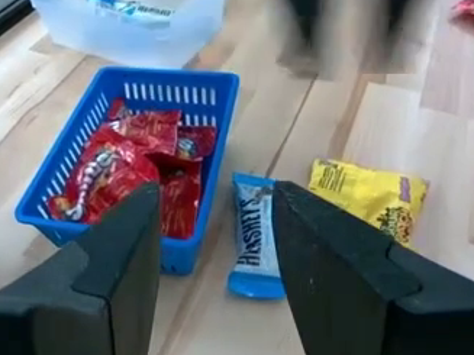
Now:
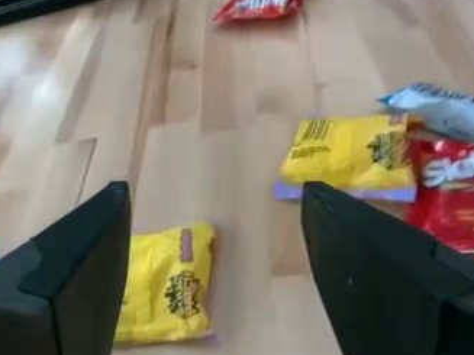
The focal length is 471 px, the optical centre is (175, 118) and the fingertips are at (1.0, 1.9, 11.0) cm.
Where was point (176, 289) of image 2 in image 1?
[390, 218]
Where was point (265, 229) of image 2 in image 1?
[470, 206]
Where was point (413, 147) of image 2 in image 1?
out of view
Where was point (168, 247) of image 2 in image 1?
[389, 184]
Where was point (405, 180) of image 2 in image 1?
out of view
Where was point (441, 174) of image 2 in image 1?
out of view
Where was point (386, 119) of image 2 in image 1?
out of view
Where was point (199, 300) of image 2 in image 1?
[409, 233]
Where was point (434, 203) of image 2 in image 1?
out of view
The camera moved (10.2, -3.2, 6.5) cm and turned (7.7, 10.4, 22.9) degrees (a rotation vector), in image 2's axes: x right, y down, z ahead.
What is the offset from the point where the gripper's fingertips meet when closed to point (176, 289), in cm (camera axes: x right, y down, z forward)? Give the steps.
Match in image 1: (390, 218)
Lens distortion: small
Without the rotation = (390, 218) rotated by (-7.7, -10.4, -22.9) degrees = (332, 203)
Disparity in x = 332 - 176 = 156 px
Pixels from centre = 332 - 175 = 157 px
Depth = (focal length × move right - pixels from centre × move ahead) / disparity = (471 × 10.2 - 157 × 6.5) / 156 = (4804.2 - 1020.5) / 156 = 3783.7 / 156 = 24.3 cm
Right of the camera = (x - centre x) × depth / focal length = (176 - 175) × 24.3 / 471 = 0.1 cm
Down from the camera = (y - centre y) × depth / focal length = (289 - 118) × 24.3 / 471 = 8.8 cm
Offset = (right, down, depth) - fingertips = (0.1, 8.8, 24.3) - (1.0, 1.9, 11.0) = (-0.9, 6.9, 13.3) cm
Between the fingers? no
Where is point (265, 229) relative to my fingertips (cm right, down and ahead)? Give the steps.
Match in image 1: (470, 206)
Lens distortion: small
Without the rotation = (470, 206) rotated by (-7.7, -10.4, -22.9) degrees = (389, 162)
Disparity in x = 389 - 265 = 124 px
Pixels from centre = 389 - 175 = 214 px
Depth = (focal length × move right - pixels from centre × move ahead) / disparity = (471 × 10.2 - 214 × 6.5) / 124 = (4804.2 - 1391) / 124 = 3413.2 / 124 = 27.5 cm
Right of the camera = (x - centre x) × depth / focal length = (265 - 175) × 27.5 / 471 = 5.3 cm
Down from the camera = (y - centre y) × depth / focal length = (229 - 118) × 27.5 / 471 = 6.5 cm
Offset = (right, down, depth) - fingertips = (5.3, 6.5, 27.5) - (1.0, 1.9, 11.0) = (4.3, 4.6, 16.5) cm
Between the fingers? no
